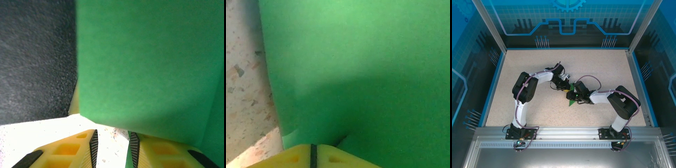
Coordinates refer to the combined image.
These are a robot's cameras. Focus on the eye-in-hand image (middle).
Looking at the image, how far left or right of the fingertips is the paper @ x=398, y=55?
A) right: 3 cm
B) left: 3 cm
A
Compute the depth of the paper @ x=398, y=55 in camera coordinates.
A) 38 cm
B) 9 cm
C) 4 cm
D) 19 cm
B
